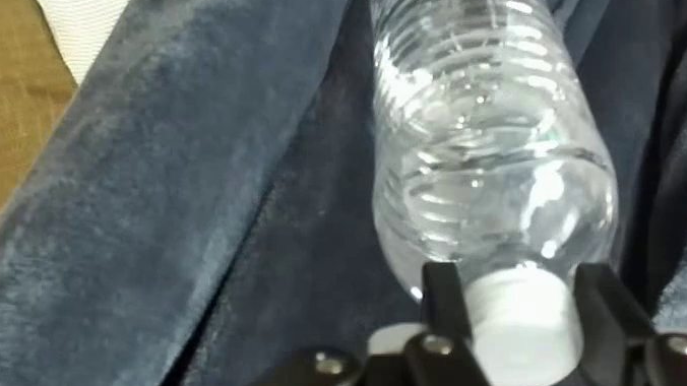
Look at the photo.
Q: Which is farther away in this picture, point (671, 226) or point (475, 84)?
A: point (671, 226)
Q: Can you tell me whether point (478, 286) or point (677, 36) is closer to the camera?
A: point (478, 286)
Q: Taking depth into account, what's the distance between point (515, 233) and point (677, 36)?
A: about 0.310 metres
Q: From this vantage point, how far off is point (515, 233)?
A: about 0.170 metres
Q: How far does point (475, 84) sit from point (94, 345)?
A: about 0.115 metres
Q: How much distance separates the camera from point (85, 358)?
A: about 0.181 metres
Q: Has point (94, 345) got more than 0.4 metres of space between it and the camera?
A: no
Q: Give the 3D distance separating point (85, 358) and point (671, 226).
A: about 0.263 metres
